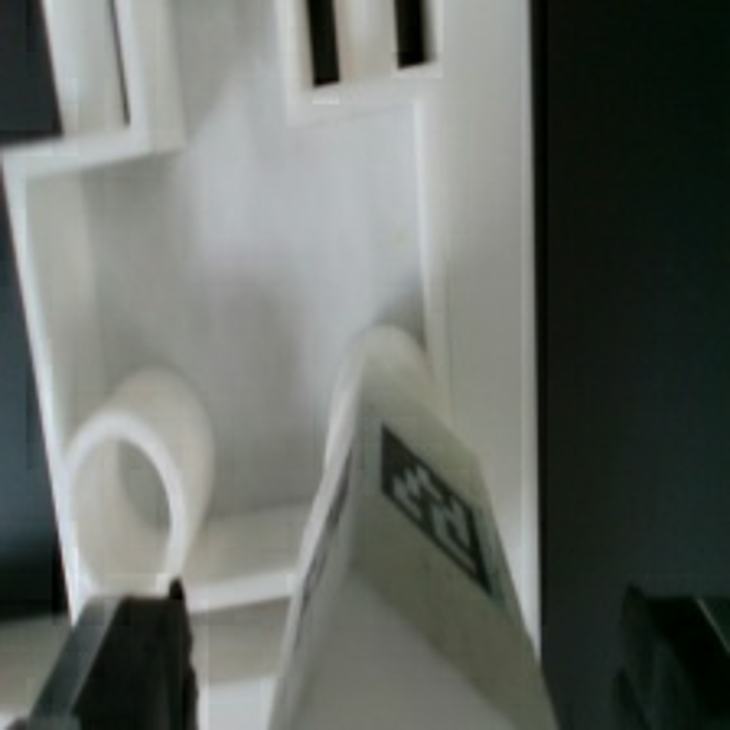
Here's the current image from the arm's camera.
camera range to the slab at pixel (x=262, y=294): 15.2 centimetres
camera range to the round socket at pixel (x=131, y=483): 15.9 centimetres
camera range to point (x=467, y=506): 10.3 centimetres
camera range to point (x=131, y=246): 15.0 centimetres
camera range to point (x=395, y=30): 13.0 centimetres
